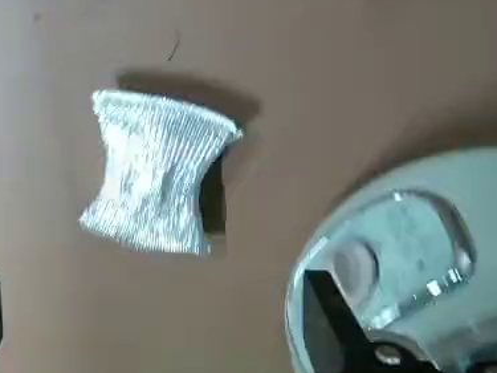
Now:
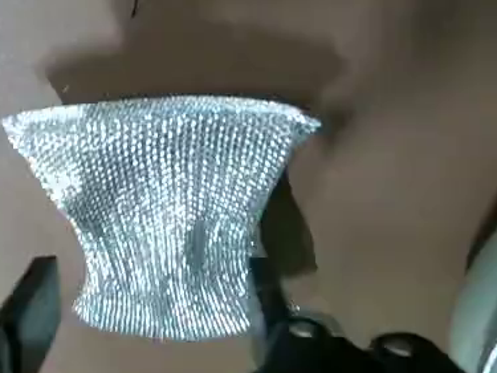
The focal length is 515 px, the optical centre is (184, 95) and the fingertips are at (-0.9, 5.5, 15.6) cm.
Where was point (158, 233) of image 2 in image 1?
[149, 175]
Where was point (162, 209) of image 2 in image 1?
[154, 159]
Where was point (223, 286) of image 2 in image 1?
[174, 213]
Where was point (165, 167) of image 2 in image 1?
[161, 136]
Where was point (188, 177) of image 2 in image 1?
[172, 144]
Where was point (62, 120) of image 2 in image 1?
[122, 98]
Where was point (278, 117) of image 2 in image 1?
[224, 126]
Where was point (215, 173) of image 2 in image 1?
[185, 146]
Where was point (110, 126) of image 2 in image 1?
[145, 110]
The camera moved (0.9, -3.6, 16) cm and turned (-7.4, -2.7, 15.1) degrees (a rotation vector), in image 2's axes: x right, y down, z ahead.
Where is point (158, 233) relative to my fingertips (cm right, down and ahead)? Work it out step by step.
In image 1: (149, 175)
Lens distortion: small
Corrected for the turn = (149, 175) rotated by (7.4, 2.7, -15.1) degrees = (186, 112)
Parallax in y = 112 − 233 = -121 px
Pixels from centre = 112 − 95 = 17 px
Depth = (focal length × move down − pixels from centre × move ahead) ÷ parallax = (515 × (-3.6) − 17 × 16) ÷ (-121) = (-1854 − 272) ÷ (-121) = -2126 ÷ (-121) = 17.6 cm
Right of the camera = (x − centre x) × depth ÷ focal length = (158 − 184) × 17.6 ÷ 515 = -0.9 cm
Down from the camera = (y − centre y) × depth ÷ focal length = (233 − 95) × 17.6 ÷ 515 = 4.7 cm
From the fingertips = (right, down, depth) − fingertips = (-0.9, 4.7, 17.6) − (-0.9, 5.5, 15.6) = (0.0, -0.8, 2.0) cm
Would the fingertips close on that exact spot? no
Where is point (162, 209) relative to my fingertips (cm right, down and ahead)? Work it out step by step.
In image 1: (154, 159)
Lens distortion: small
Corrected for the turn = (154, 159) rotated by (7.4, 2.7, -15.1) degrees = (187, 95)
Parallax in y = 95 − 209 = -114 px
Pixels from centre = 95 − 95 = 0 px
Depth = (focal length × move down − pixels from centre × move ahead) ÷ parallax = (515 × (-3.6) − 0 × 16) ÷ (-114) = (-1854 − 0) ÷ (-114) = -1854 ÷ (-114) = 16.3 cm
Right of the camera = (x − centre x) × depth ÷ focal length = (162 − 184) × 16.3 ÷ 515 = -0.7 cm
Down from the camera = (y − centre y) × depth ÷ focal length = (209 − 95) × 16.3 ÷ 515 = 3.6 cm
From the fingertips = (right, down, depth) − fingertips = (-0.7, 3.6, 16.3) − (-0.9, 5.5, 15.6) = (0.2, -1.9, 0.7) cm
Would the fingertips close on that exact spot? maybe
